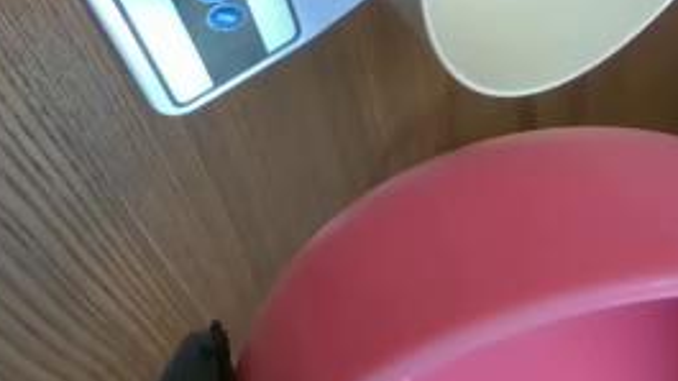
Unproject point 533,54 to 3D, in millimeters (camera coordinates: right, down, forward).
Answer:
(64, -46, 280)

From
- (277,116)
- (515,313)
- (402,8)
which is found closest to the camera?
(515,313)

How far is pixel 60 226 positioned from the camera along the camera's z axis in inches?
12.93

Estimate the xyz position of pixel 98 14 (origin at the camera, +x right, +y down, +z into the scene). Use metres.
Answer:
(-0.078, -0.057, 0.257)

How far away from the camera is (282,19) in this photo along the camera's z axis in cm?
30.1

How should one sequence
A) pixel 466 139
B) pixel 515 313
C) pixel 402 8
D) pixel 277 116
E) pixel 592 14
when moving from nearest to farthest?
pixel 515 313 → pixel 402 8 → pixel 592 14 → pixel 277 116 → pixel 466 139

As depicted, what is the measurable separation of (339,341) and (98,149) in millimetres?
265

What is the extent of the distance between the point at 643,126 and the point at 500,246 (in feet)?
2.050

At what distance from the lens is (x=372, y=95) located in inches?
15.97

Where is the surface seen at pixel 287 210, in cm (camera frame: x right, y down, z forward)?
(-2.7, 0.9, 42.2)

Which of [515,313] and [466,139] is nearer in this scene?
[515,313]

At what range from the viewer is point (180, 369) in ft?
0.280

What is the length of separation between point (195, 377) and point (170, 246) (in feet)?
1.002

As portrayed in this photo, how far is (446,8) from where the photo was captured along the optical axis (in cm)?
27.4

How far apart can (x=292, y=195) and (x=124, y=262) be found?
3.61 inches

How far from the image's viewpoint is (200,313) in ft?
1.413

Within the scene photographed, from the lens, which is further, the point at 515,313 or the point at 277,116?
the point at 277,116

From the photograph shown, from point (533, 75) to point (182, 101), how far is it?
0.404ft

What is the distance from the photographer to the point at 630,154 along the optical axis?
72 mm

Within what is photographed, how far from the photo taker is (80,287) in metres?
0.360

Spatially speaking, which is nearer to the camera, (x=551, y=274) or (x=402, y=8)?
(x=551, y=274)

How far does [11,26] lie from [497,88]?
0.155 m

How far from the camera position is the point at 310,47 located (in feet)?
1.161
